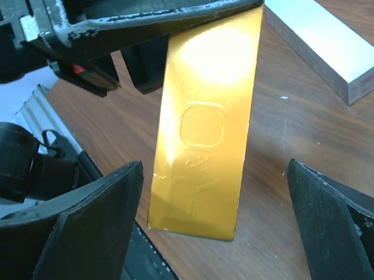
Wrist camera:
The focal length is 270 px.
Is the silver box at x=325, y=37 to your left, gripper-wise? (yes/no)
No
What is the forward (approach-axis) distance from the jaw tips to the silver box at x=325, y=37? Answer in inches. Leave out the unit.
6.1
